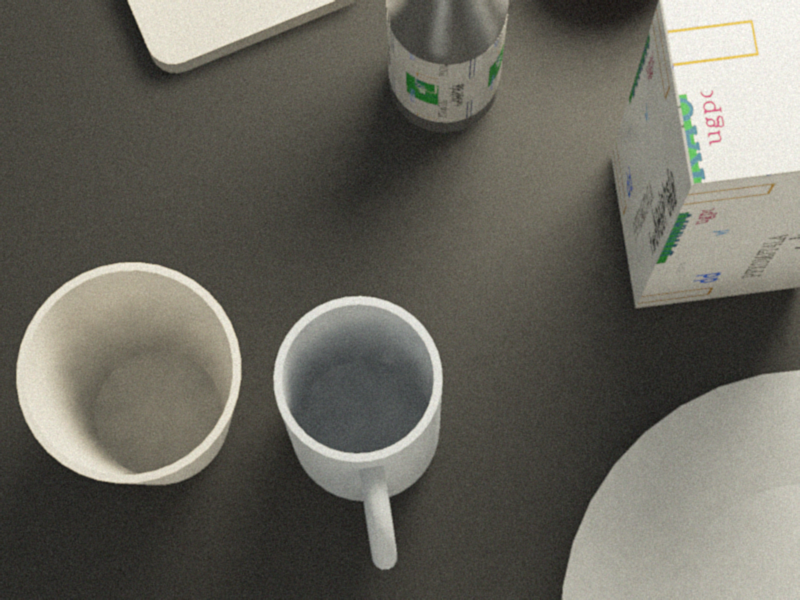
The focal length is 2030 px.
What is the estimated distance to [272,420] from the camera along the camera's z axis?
0.90 meters

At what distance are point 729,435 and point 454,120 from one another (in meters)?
0.19

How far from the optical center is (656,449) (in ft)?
2.89

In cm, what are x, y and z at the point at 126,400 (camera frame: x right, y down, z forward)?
(-12.2, 4.5, 90.3)

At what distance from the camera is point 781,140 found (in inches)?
28.72

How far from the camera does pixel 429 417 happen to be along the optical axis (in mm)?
789

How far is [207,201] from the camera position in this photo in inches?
36.53

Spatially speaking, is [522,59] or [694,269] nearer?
[694,269]

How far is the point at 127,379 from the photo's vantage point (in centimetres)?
90.5

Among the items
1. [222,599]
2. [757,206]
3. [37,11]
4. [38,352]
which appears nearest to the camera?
[757,206]

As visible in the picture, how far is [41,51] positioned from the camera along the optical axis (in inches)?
37.22

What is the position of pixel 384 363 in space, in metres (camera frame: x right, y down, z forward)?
(-0.007, 0.028, 0.906)

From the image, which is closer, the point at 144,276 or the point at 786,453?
the point at 144,276

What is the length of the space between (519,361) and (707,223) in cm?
15.4

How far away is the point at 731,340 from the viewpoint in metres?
0.91

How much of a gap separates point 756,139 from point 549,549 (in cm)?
24.0

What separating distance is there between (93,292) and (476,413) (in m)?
0.18

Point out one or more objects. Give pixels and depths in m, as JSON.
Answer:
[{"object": "mug", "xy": [361, 404], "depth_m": 0.902}]
